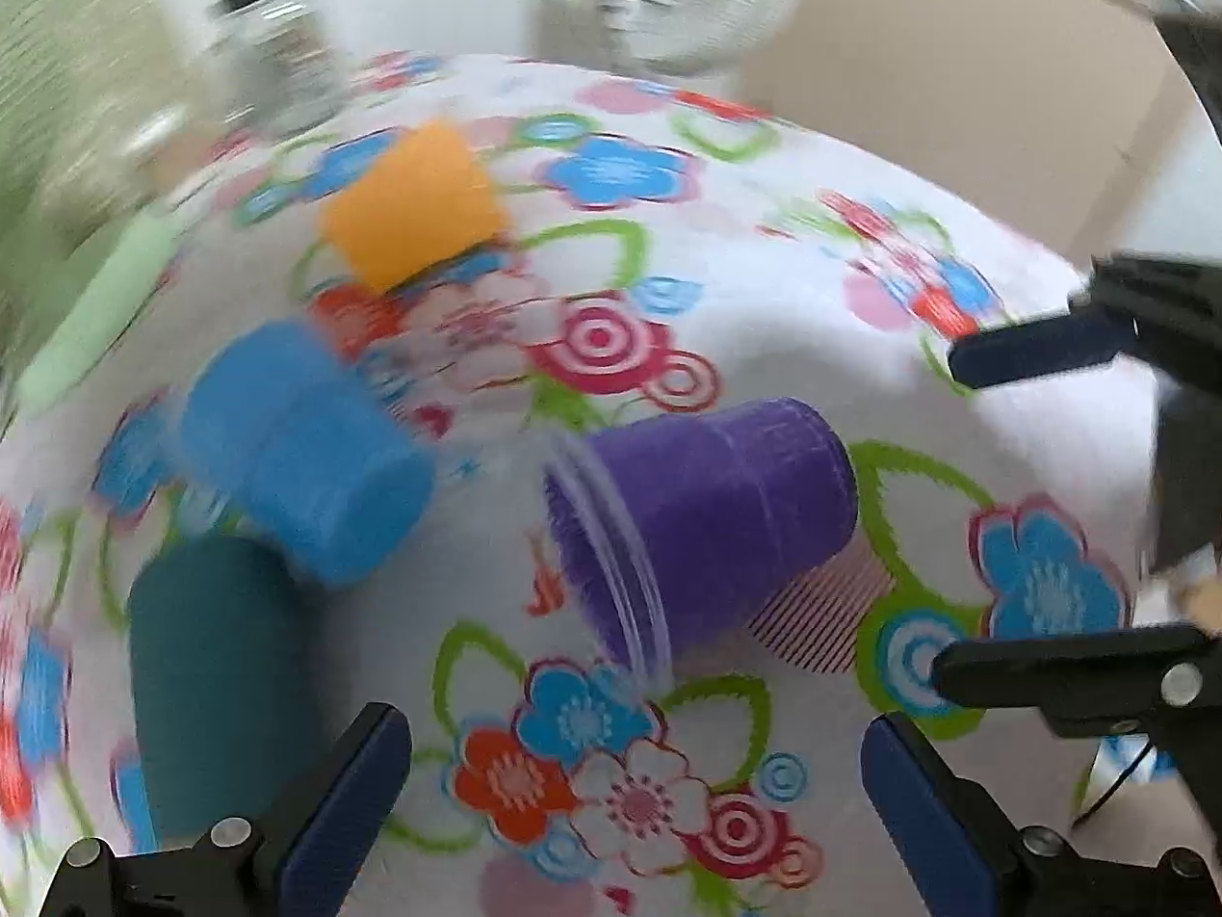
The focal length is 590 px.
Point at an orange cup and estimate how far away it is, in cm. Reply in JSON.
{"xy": [409, 199], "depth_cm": 19.9}
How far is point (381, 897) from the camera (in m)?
0.154
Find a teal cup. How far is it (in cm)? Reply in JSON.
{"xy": [216, 672], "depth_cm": 13.2}
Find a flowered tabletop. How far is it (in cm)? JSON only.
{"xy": [819, 335], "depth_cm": 23.0}
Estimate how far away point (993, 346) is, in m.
0.141
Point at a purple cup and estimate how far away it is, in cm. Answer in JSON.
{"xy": [712, 518], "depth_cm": 13.1}
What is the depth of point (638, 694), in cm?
18.0
